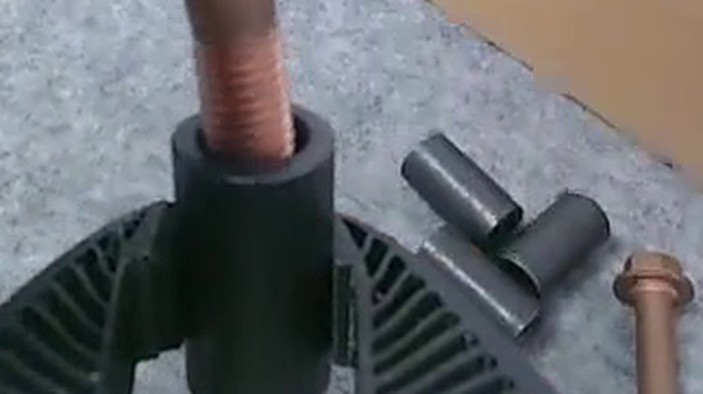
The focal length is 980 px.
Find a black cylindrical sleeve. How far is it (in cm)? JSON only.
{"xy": [251, 266], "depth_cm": 11.8}
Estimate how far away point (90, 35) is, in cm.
33.2
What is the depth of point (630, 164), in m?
0.31
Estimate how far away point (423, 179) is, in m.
0.28
